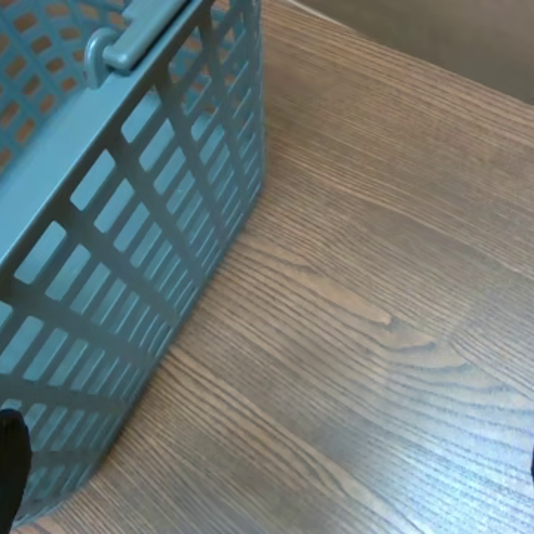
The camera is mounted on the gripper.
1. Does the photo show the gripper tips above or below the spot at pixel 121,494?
In the photo, the gripper tips are above the spot at pixel 121,494.
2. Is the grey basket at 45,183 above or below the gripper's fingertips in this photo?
In the photo, the grey basket at 45,183 is above the gripper's fingertips.
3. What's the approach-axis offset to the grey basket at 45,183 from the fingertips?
82 mm from the fingertips.
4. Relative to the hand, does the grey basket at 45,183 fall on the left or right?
From what I can see, left.
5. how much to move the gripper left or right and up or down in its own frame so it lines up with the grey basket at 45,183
Go 74 mm to the left and 28 mm up.
